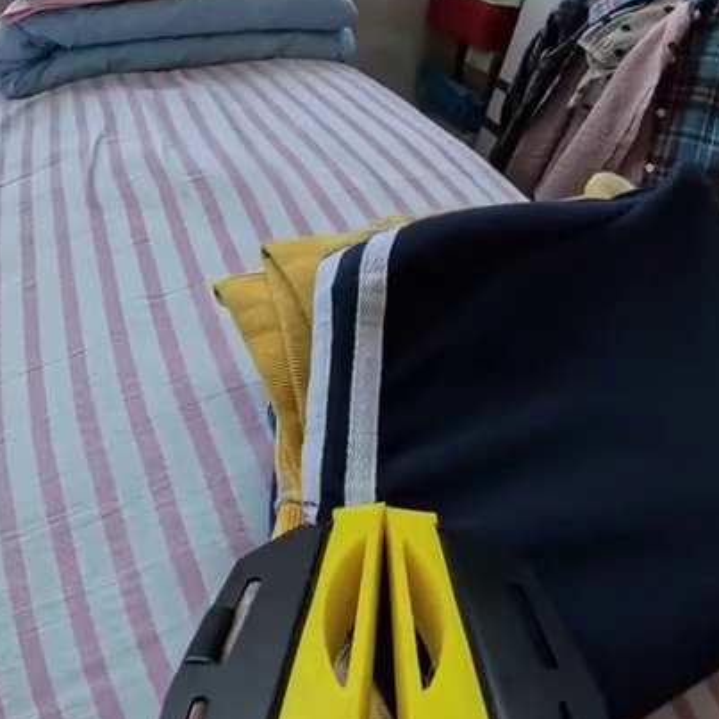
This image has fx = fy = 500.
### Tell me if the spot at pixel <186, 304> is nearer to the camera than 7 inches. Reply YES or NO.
NO

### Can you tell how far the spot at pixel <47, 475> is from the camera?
12.8 inches

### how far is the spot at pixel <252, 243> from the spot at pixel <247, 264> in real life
1.3 inches

